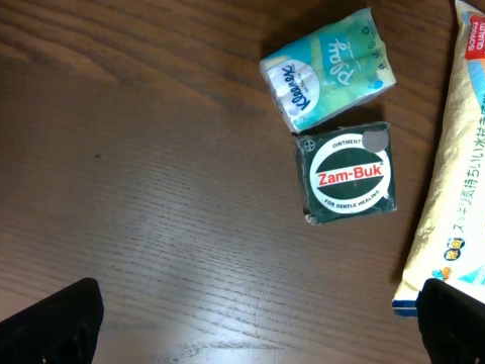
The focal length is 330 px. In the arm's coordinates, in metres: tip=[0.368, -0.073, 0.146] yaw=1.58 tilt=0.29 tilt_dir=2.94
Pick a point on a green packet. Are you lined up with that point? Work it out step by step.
Green packet: pixel (327, 72)
Spot straight below the gripper: (242, 191)
Gap right in the image ≈ 0.051 m
Gap up in the image ≈ 0.084 m
Image right, in the arm's axes = (cos(yaw), sin(yaw)) = (cos(1.58), sin(1.58)) = (-0.009, 1.000)
Image up, in the arm's axes = (-sin(yaw), cos(yaw)) = (-1.000, -0.009)
Move = gap right · image right + gap up · image up = 0.051 · (-0.009, 1.000) + 0.084 · (-1.000, -0.009) = (-0.084, 0.050) m
Goal = tip + move = (0.368, -0.073) + (-0.084, 0.050) = (0.284, -0.023) m
Length of the move = √((-0.084)² + 0.050²) = 0.098 m
Lined up (within 0.02 m)? 0.098 ≥ 0.02, so no
